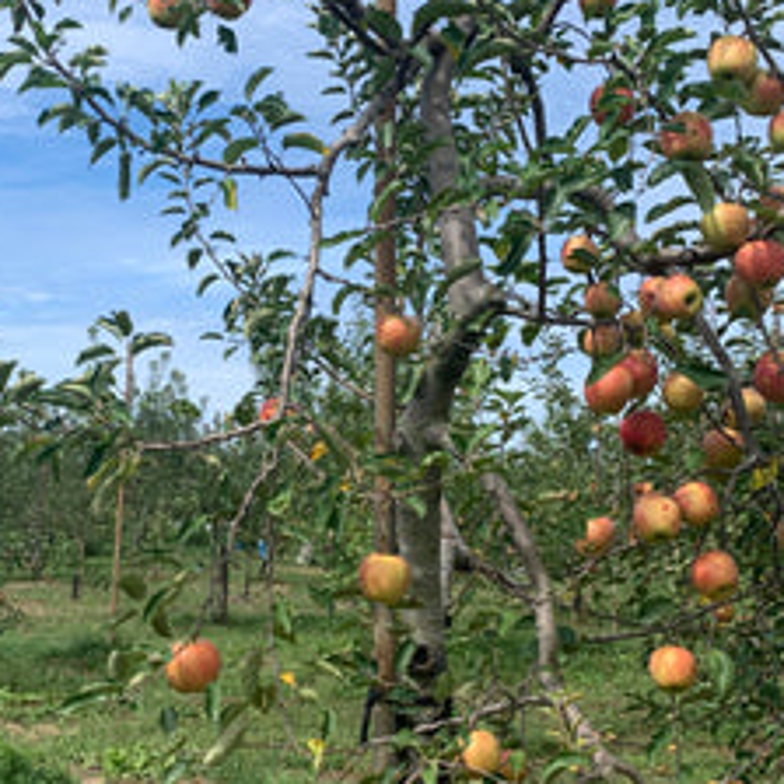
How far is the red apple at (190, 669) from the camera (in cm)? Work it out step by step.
Edge pixels: (194, 638), (194, 695)
Physical span ≈ 10.5 cm
Span in pixels = 695 - 638 = 57 px
Focal length ≈ 1090 px
Depth = focal length * physical span / span in pixels = 1090 * 10.5 / 57 = 200.8 cm
